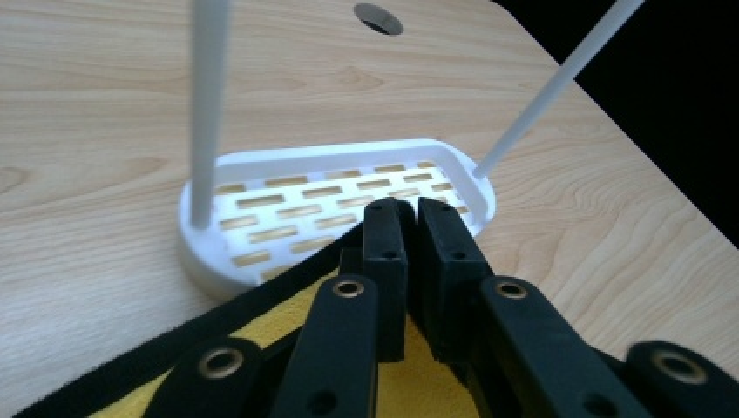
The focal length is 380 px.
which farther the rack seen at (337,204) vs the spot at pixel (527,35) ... spot at pixel (527,35)
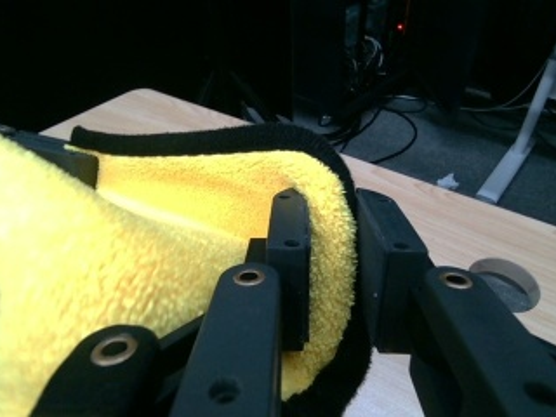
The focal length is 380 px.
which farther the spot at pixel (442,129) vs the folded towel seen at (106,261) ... spot at pixel (442,129)
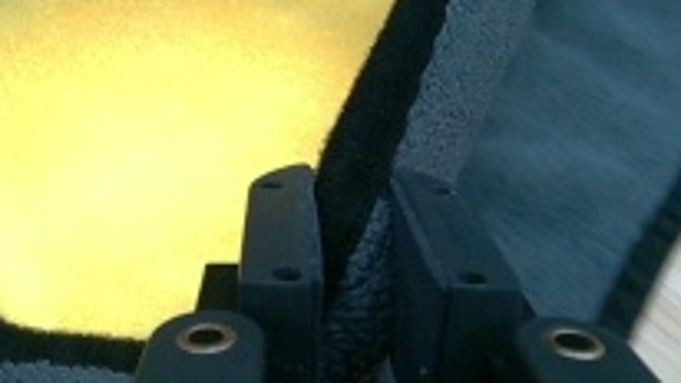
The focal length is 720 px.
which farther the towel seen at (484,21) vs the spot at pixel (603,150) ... spot at pixel (603,150)
